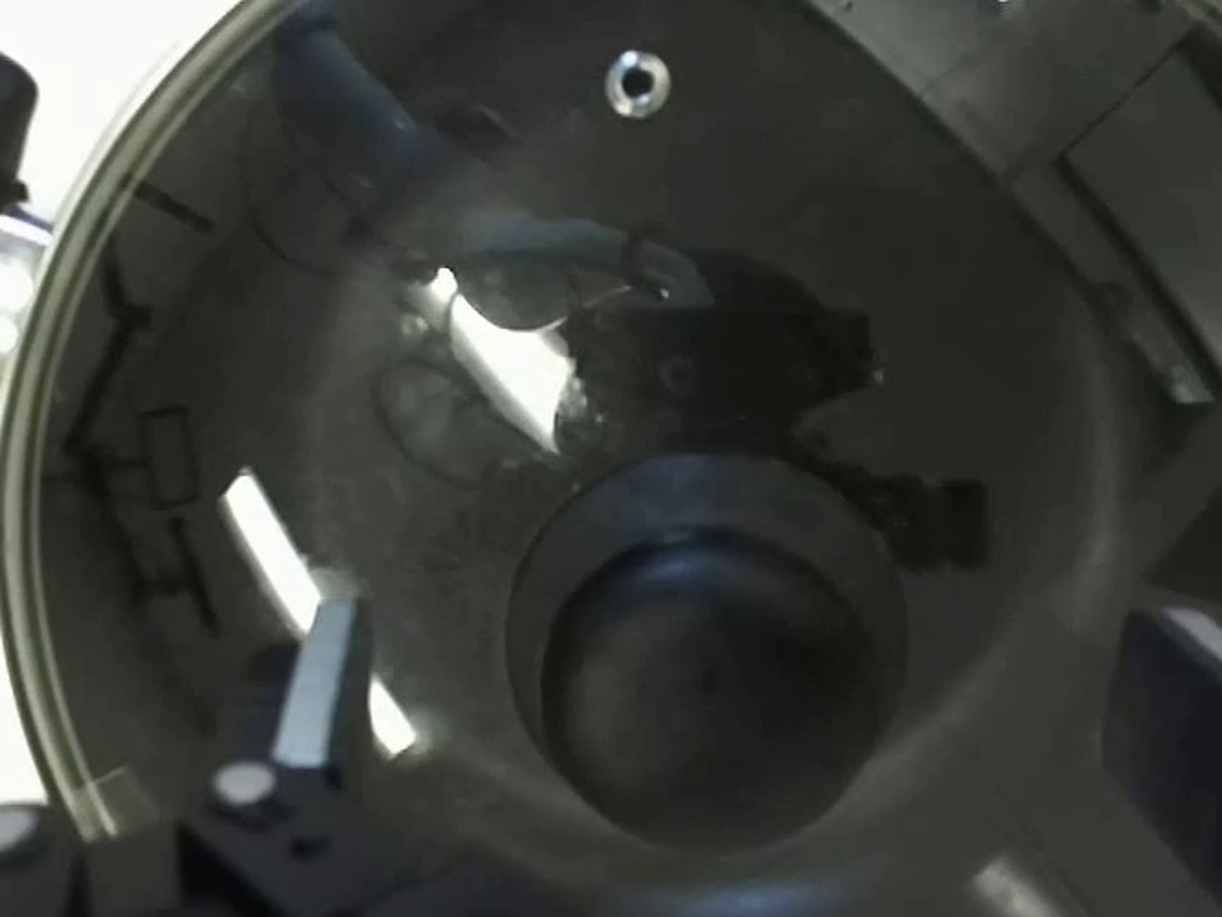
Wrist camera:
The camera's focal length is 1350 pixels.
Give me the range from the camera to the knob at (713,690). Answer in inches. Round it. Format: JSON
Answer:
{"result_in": 7}
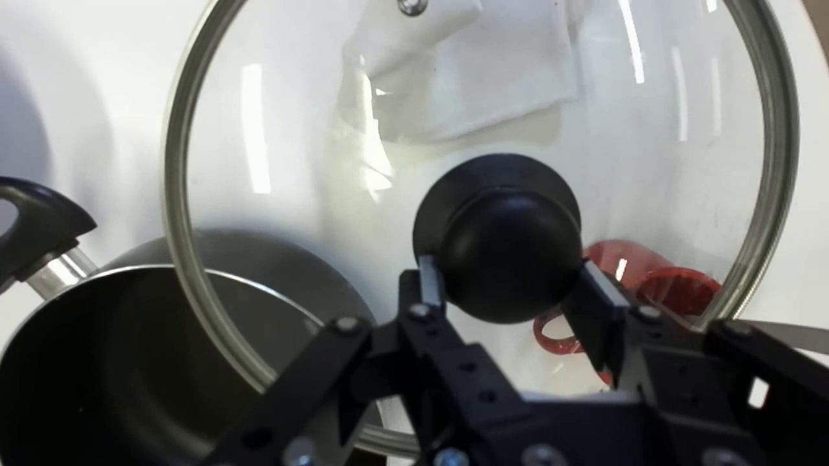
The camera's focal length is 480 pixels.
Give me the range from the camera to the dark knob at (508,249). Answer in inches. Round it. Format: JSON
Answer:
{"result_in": 5}
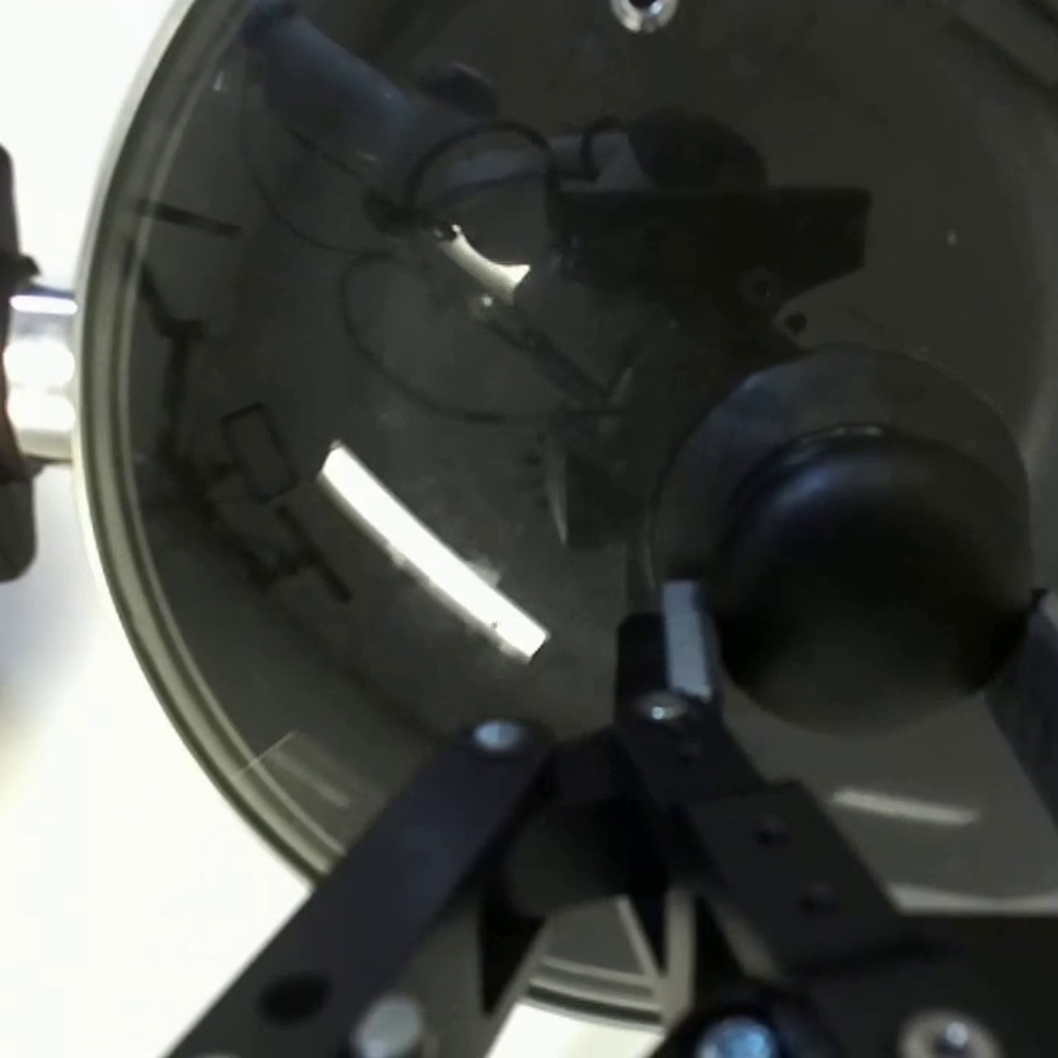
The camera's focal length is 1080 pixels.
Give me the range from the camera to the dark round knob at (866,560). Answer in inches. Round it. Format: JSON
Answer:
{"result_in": 6}
